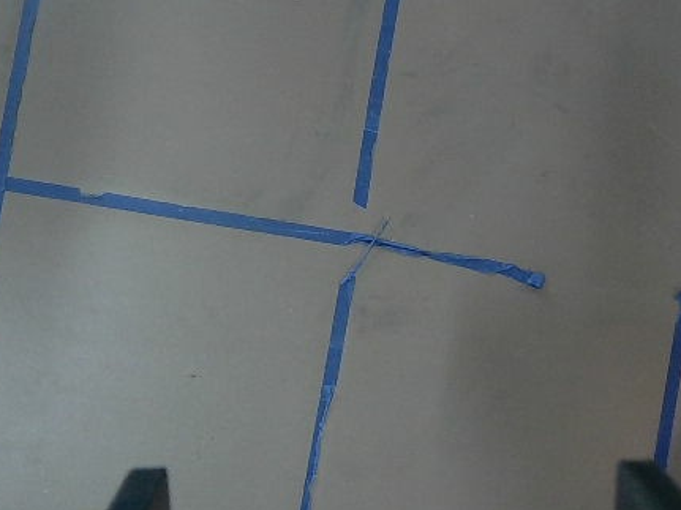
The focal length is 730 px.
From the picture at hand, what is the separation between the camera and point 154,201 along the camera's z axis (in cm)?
50.8

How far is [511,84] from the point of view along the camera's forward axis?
1.695 ft

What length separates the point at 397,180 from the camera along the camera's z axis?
0.516m

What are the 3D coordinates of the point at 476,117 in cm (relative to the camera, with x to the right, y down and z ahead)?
(9.6, -9.7, 51.6)

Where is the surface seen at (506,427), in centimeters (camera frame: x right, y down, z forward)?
(11.7, 12.1, 52.6)

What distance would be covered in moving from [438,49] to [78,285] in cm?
30.0

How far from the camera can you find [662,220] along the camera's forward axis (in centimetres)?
52.5

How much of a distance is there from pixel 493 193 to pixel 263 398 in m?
0.217

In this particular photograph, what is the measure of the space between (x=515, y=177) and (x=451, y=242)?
0.214 feet

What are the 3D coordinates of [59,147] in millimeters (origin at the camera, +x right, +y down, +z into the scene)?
(-195, -74, 504)

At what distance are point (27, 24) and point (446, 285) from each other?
1.127 feet

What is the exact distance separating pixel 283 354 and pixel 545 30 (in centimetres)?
29.5

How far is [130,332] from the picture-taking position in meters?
0.511

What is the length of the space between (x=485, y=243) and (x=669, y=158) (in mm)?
145

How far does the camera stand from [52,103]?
502 mm

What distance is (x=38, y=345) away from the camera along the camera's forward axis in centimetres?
50.9

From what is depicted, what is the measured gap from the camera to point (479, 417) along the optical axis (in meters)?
0.525

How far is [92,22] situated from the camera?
501 mm
